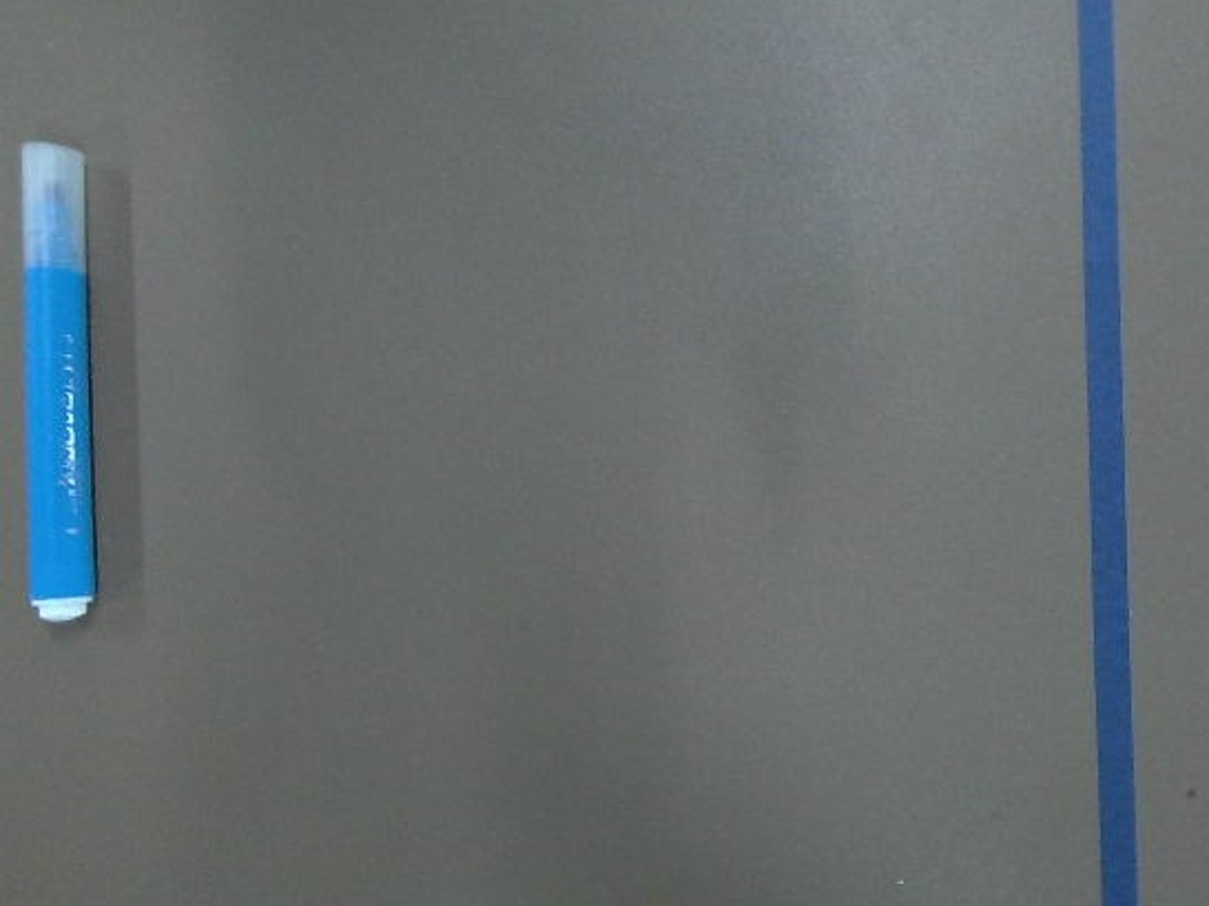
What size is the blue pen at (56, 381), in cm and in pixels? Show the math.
Real size ≈ 13.4 cm
Edge pixels: (50, 144), (64, 620)
Size in the image = √((64 − 50)² + (620 − 144)²) = 476 px
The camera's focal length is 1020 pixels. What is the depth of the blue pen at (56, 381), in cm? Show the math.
Depth = focal length × real size ÷ size in the image = 1020 × 13.4 ÷ 476 = 28.7 cm
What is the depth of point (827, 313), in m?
0.294
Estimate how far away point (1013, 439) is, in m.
0.292
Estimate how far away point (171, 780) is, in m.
0.291
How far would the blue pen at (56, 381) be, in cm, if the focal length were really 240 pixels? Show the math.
Depth = focal length × real size ÷ size in the image = 240 × 13.4 ÷ 476 = 6.8 cm
